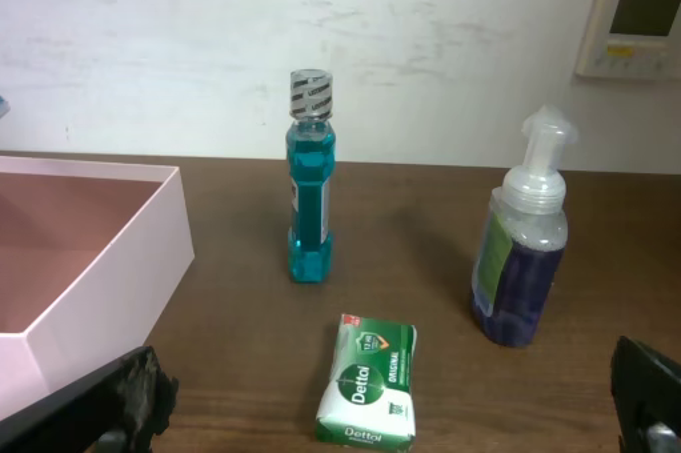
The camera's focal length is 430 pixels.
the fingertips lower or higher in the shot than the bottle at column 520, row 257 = lower
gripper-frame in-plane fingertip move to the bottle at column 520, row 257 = 10.3 cm to the right / 8.2 cm down
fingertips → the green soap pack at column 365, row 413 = 16.8 cm
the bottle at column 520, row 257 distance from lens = 29.8 cm
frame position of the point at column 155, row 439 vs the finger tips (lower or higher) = lower
